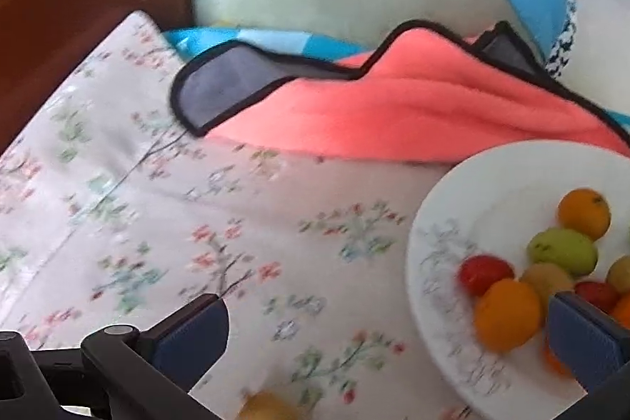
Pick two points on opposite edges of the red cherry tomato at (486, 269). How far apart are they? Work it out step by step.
Actual span ≈ 2.4 cm
Opposite edges: (462, 284), (503, 260)
Apparent span = √((503 - 462)² + (284 - 260)²) = 48 px
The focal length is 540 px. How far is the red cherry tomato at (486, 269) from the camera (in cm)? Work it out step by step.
Depth = focal length · actual span / apparent span = 540 · 2.4 / 48 = 27.0 cm
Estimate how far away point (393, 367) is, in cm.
23.6
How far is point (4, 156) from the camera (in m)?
0.253
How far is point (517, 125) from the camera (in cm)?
33.9
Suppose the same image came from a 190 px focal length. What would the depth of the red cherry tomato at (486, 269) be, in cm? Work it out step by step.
Depth = focal length · actual span / apparent span = 190 · 2.4 / 48 = 9.5 cm
